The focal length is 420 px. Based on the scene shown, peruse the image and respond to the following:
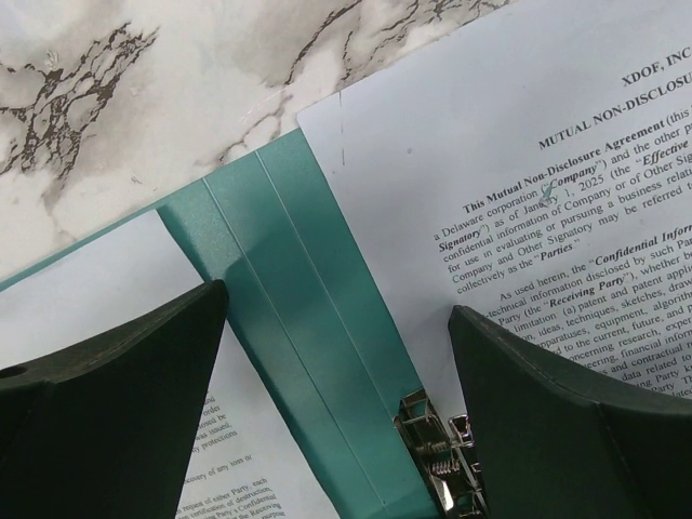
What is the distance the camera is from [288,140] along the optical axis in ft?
0.463

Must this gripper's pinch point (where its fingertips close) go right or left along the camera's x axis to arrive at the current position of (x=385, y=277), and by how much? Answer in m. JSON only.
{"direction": "right", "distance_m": 0.019}

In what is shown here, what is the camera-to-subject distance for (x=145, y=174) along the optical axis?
0.149m

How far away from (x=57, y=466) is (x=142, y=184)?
105 millimetres

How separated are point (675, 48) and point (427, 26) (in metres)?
0.072

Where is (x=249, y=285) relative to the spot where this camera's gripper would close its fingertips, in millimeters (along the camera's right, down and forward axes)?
(-30, -11, 7)

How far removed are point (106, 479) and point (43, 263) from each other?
11.3 centimetres

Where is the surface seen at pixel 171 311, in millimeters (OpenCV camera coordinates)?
(-52, 14, 124)

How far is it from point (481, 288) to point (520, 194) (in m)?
0.034

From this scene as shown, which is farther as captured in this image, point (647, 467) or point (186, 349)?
point (186, 349)

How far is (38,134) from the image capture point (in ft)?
0.487

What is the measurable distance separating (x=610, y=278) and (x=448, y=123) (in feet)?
0.249

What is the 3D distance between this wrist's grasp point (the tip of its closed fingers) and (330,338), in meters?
0.013

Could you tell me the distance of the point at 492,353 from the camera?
0.108m

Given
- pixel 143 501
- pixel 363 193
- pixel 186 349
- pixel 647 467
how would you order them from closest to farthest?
pixel 647 467, pixel 143 501, pixel 186 349, pixel 363 193

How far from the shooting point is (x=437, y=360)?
156 mm

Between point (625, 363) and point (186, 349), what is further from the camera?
point (625, 363)

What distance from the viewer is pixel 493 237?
0.142 meters

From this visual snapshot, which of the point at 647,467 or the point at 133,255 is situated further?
the point at 133,255

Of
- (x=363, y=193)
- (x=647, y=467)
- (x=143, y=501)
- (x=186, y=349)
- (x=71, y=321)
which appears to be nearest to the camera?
(x=647, y=467)

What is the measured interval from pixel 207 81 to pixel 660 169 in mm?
148

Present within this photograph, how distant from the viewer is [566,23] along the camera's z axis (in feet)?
0.409

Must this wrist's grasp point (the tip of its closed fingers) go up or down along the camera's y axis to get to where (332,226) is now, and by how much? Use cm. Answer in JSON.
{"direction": "up", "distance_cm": 3.2}

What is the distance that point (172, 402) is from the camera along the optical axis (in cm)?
11.2

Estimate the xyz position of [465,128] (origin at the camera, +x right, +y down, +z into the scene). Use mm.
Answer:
(37, -44, 134)

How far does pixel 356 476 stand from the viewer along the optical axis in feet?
0.569

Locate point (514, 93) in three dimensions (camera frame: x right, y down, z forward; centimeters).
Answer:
(5.1, -5.3, 13.0)
